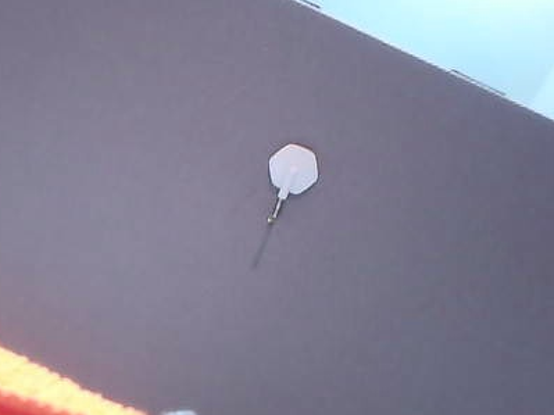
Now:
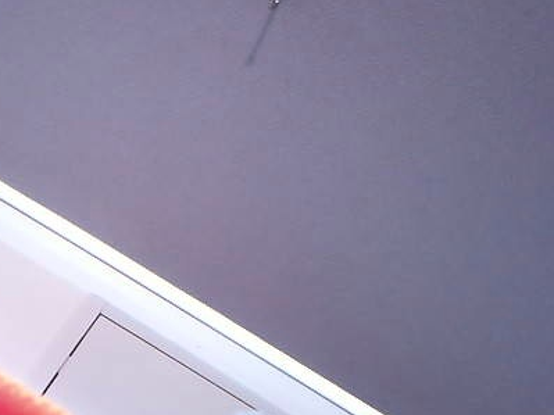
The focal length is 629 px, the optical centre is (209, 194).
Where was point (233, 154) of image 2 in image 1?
[241, 339]
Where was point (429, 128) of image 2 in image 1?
[401, 317]
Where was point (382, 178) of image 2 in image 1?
[367, 358]
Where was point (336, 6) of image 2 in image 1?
[318, 223]
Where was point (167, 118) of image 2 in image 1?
[185, 310]
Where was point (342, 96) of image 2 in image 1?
[328, 291]
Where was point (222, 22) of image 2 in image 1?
[229, 235]
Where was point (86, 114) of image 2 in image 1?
[117, 307]
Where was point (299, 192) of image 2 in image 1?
[298, 371]
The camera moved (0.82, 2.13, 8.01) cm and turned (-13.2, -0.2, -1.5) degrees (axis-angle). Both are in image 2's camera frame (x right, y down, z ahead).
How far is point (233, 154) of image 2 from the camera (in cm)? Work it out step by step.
Same point in image 1: (241, 339)
Lens distortion: small
Without the rotation = (241, 339) rotated by (13.2, 0.2, 1.5) degrees = (241, 192)
Shift in y = 192 - 154 = 38 px
Pixels from centre = 192 - 194 = -2 px
Depth = (focal length * move down - pixels from centre * move ahead) / shift = (629 * 2.13 - (-2) * 8.01) / 38 = (1339.77 - (-16.02)) / 38 = 1355.79 / 38 = 35.7 cm
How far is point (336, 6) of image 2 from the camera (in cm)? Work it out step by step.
Same point in image 1: (318, 223)
Lens distortion: small
Without the rotation = (318, 223) rotated by (13.2, 0.2, 1.5) degrees = (323, 80)
Shift in y = 80 - 6 = 74 px
Pixels from centre = 80 - 194 = -114 px
Depth = (focal length * move down - pixels from centre * move ahead) / shift = (629 * 2.13 - (-114) * 8.01) / 74 = (1339.77 - (-913.14)) / 74 = 2252.91 / 74 = 30.4 cm
